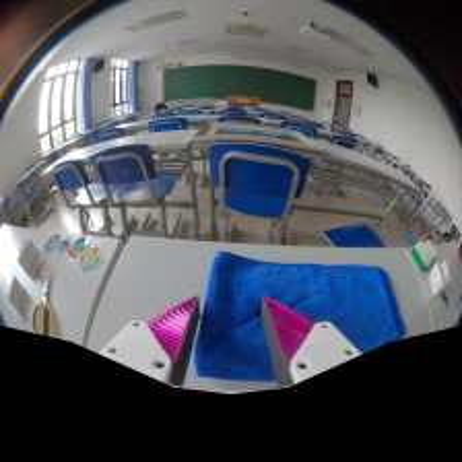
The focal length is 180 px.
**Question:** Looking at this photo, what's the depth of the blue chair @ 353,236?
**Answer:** ~0.819 metres.

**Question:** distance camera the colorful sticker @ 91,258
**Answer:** ~0.231 metres.

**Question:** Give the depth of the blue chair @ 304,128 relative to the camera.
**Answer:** ~1.432 metres.

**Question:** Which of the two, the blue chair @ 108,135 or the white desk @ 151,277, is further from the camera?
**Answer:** The blue chair.

